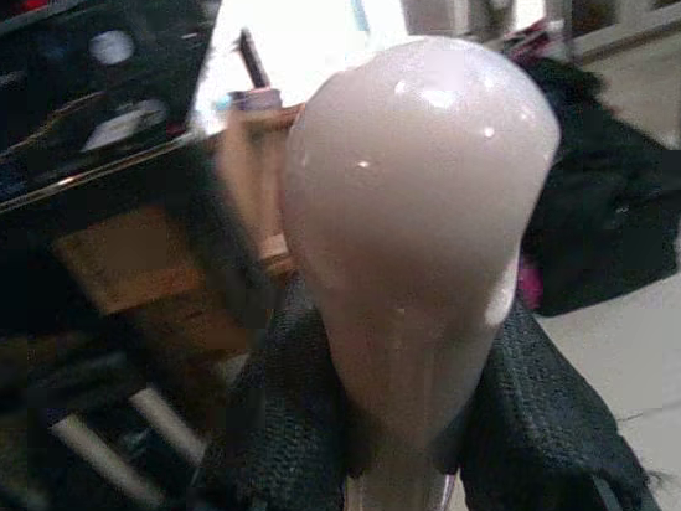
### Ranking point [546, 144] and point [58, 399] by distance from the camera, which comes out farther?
Point [58, 399].

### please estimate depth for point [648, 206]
About 94.0 centimetres.

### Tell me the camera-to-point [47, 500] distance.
About 98.4 centimetres.

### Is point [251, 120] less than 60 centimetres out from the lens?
No.

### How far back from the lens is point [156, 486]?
About 92.2 centimetres.

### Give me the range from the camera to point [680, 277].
About 100.1 centimetres.

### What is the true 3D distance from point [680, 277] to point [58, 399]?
About 115.3 centimetres.

